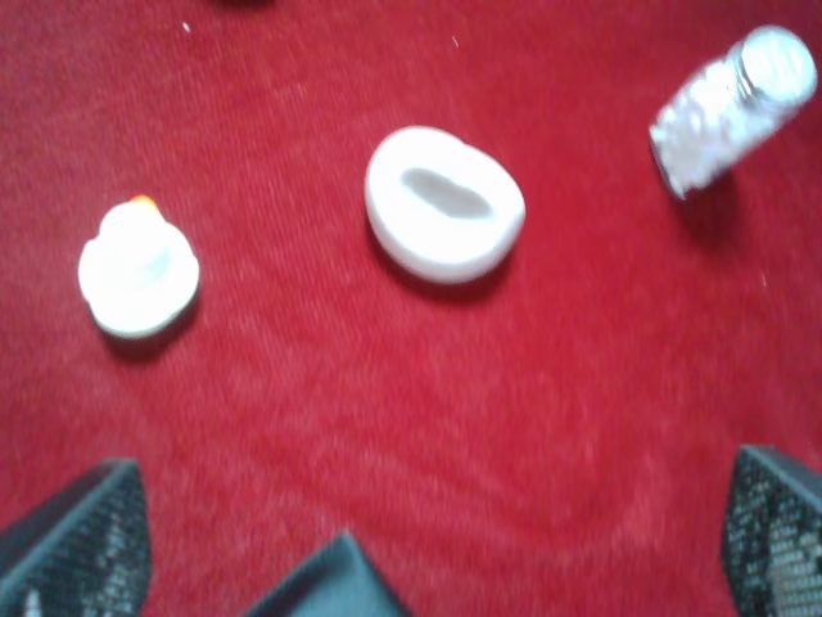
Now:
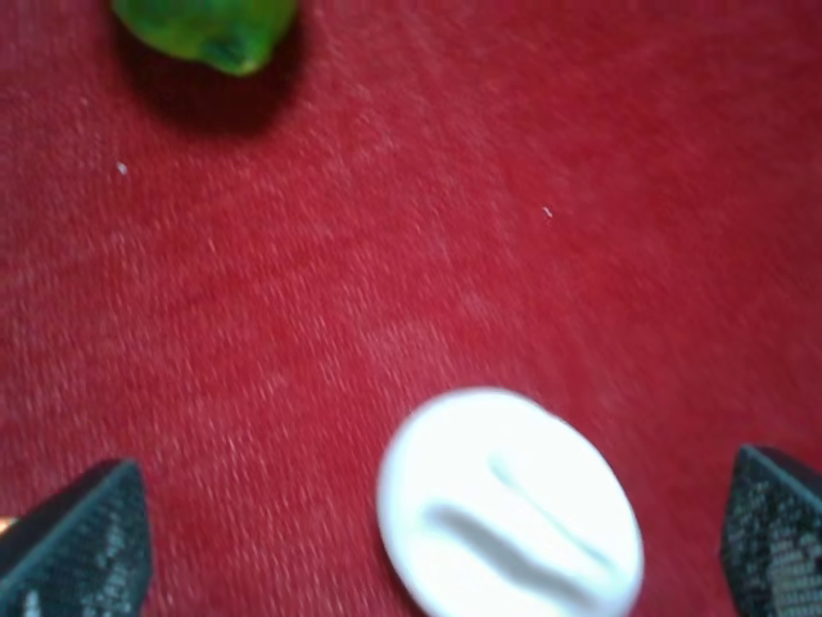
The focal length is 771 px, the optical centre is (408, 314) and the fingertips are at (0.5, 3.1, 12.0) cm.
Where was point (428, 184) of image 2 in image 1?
[379, 29]
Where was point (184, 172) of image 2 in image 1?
[224, 28]
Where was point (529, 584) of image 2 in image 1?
[459, 214]
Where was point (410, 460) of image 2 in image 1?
[382, 159]
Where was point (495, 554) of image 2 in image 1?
[437, 200]
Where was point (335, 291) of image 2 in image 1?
[326, 94]
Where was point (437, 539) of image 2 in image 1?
[402, 195]
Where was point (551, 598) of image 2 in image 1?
[472, 218]
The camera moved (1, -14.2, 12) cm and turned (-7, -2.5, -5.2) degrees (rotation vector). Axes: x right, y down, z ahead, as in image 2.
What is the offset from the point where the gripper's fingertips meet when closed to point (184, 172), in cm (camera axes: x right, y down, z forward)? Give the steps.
In image 1: (224, 28)
Lens distortion: small
Without the rotation = (224, 28) rotated by (7, 2.5, 5.2) degrees = (282, -97)
Parallax in y = -97 - 172 = -269 px
Pixels from centre = -97 - 314 = -411 px
Depth = (focal length * move down - pixels from centre * move ahead) / parallax = (771 * (-14.2) - (-411) * 12) / (-269) = (-10948.2 - (-4932)) / (-269) = -6016.2 / (-269) = 22.4 cm
Right of the camera = (x - centre x) * depth / focal length = (184 - 408) * 22.4 / 771 = -6.5 cm
Down from the camera = (y - centre y) * depth / focal length = (172 - 314) * 22.4 / 771 = -4.1 cm
From the fingertips = (right, down, depth) - fingertips = (-6.5, -4.1, 22.4) - (0.5, 3.1, 12.0) = (-7.0, -7.2, 10.4) cm
Would the fingertips close on that exact spot? no
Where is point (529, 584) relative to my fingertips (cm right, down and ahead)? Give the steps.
In image 1: (459, 214)
Lens distortion: small
Without the rotation = (459, 214) rotated by (7, 2.5, 5.2) degrees = (508, 122)
Parallax in y = 122 - 584 = -462 px
Pixels from centre = 122 - 314 = -192 px
Depth = (focal length * move down - pixels from centre * move ahead) / parallax = (771 * (-14.2) - (-192) * 12) / (-462) = (-10948.2 - (-2304)) / (-462) = -8644.2 / (-462) = 18.7 cm
Right of the camera = (x - centre x) * depth / focal length = (529 - 408) * 18.7 / 771 = 2.9 cm
Down from the camera = (y - centre y) * depth / focal length = (584 - 314) * 18.7 / 771 = 6.5 cm
From the fingertips = (right, down, depth) - fingertips = (2.9, 6.5, 18.7) - (0.5, 3.1, 12.0) = (2.4, 3.4, 6.7) cm
Would the fingertips close on that exact spot? no
